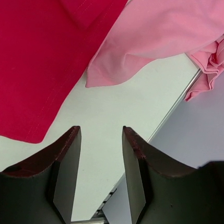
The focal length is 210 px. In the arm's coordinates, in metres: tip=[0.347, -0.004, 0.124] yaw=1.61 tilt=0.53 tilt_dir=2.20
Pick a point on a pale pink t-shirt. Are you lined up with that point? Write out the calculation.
Pale pink t-shirt: pixel (170, 24)
Going straight down, the gripper lands at: (56, 70)
Offset right in the image ≈ 0.139 m
Offset up in the image ≈ 0.042 m
Image right, in the arm's axes = (cos(yaw), sin(yaw)) = (cos(1.61), sin(1.61)) = (-0.039, 0.999)
Image up, in the arm's axes = (-sin(yaw), cos(yaw)) = (-0.999, -0.039)
Move = offset right × image right + offset up × image up = 0.139 × (-0.039, 0.999) + 0.042 × (-0.999, -0.039) = (-0.047, 0.137) m
Target = tip + move = (0.347, -0.004) + (-0.047, 0.137) = (0.300, 0.133) m
Length of the move = √((-0.047)² + 0.137²) = 0.145 m
Lined up (within 0.02 m)? 0.145 ≥ 0.02, so no
